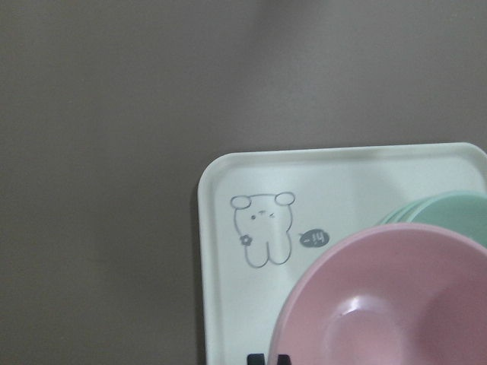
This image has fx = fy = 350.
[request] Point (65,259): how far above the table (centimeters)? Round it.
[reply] ~0 cm
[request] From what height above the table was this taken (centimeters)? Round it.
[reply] ~30 cm
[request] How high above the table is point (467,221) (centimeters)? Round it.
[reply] ~5 cm
